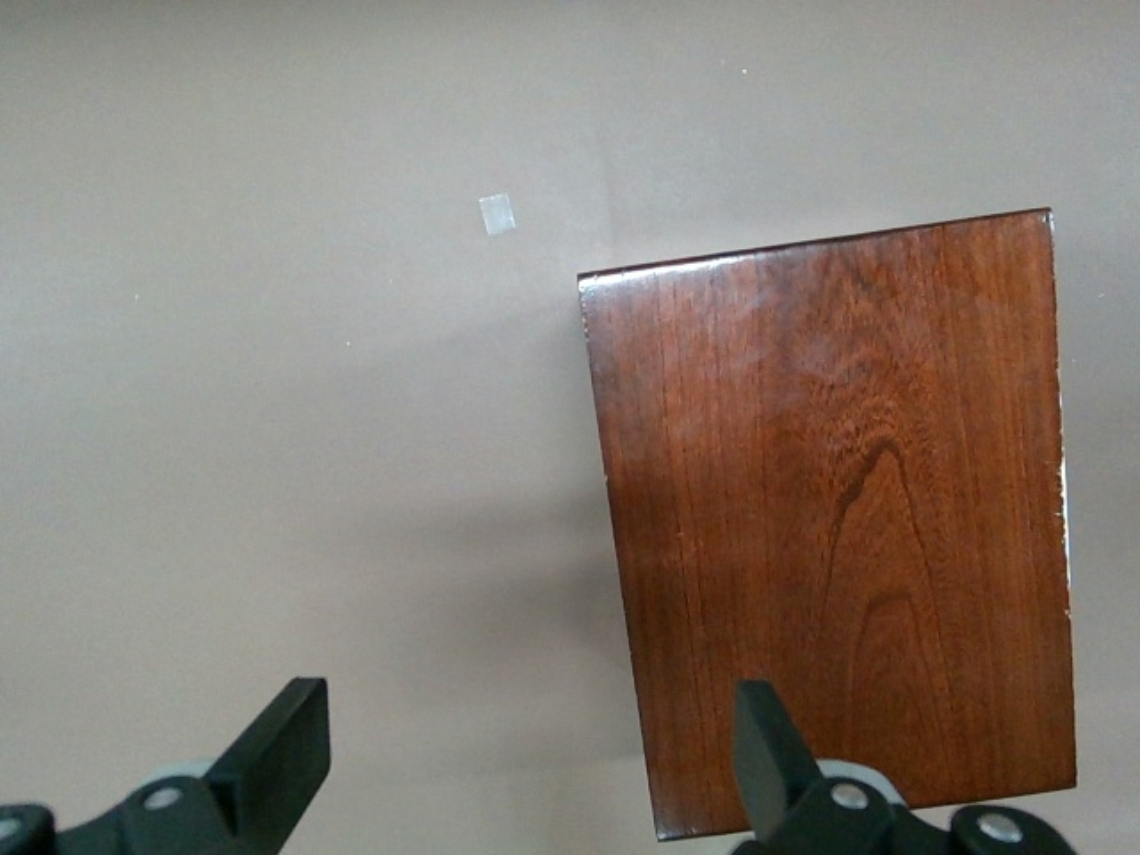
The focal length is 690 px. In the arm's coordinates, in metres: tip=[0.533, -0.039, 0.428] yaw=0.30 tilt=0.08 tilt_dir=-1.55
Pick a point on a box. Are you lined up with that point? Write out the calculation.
Box: at (838, 517)
Where the gripper would land: (574, 424)
Offset right in the image ≈ 0.153 m
Offset up in the image ≈ -0.024 m
Image right, in the arm's axes = (cos(yaw), sin(yaw)) = (cos(0.30), sin(0.30)) = (0.955, 0.296)
Image up, in the arm's axes = (-sin(yaw), cos(yaw)) = (-0.296, 0.955)
Move = offset right × image right + offset up × image up = 0.153 × (0.955, 0.296) + (-0.024) × (-0.296, 0.955) = (0.153, 0.022) m
New position = tip + move = (0.533, -0.039) + (0.153, 0.022) = (0.686, -0.017) m
Length of the move = √(0.153² + 0.022²) = 0.155 m
Lined up (within 0.02 m)? 0.155 ≥ 0.02, so no
